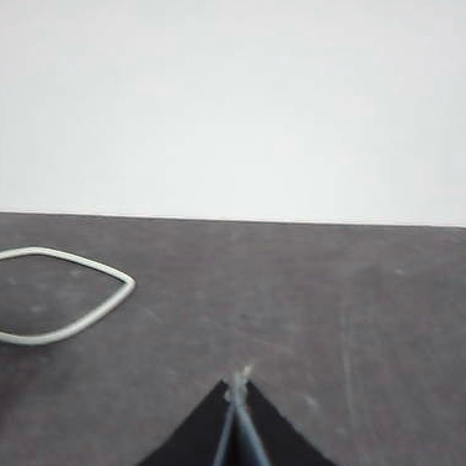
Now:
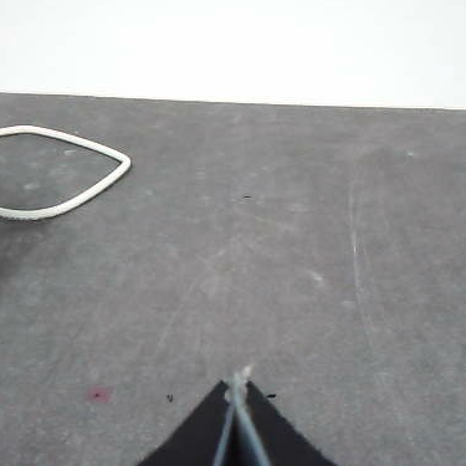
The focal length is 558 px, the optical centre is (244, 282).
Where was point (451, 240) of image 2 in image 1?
[440, 362]
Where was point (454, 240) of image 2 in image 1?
[442, 362]
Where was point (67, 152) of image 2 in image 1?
[74, 272]
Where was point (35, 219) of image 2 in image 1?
[41, 344]
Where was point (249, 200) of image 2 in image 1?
[246, 321]
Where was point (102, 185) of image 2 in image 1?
[107, 307]
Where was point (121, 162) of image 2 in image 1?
[125, 282]
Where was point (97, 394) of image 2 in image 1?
out of view
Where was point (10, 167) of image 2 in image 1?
[19, 289]
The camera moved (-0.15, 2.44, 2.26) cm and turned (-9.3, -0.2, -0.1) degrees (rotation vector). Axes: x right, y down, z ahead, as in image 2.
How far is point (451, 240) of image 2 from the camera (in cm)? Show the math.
In image 1: (440, 362)
Lens distortion: small
With the camera's turn undone = (440, 362) rotated by (9.3, 0.2, 0.1) degrees = (440, 271)
Shift in y = 271 - 240 = 31 px
Pixels from centre = 271 - 282 = -11 px
Depth = (focal length * move down - pixels from centre * move ahead) / shift = (558 * 2.44 - (-11) * 2.26) / 31 = (1361.52 - (-24.86)) / 31 = 1386.38 / 31 = 44.7 cm
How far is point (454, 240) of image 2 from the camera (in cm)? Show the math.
In image 1: (442, 362)
Lens distortion: small
With the camera's turn undone = (442, 362) rotated by (9.3, 0.2, 0.1) degrees = (442, 271)
Shift in y = 271 - 240 = 31 px
Pixels from centre = 271 - 282 = -11 px
Depth = (focal length * move down - pixels from centre * move ahead) / shift = (558 * 2.44 - (-11) * 2.26) / 31 = (1361.52 - (-24.86)) / 31 = 1386.38 / 31 = 44.7 cm
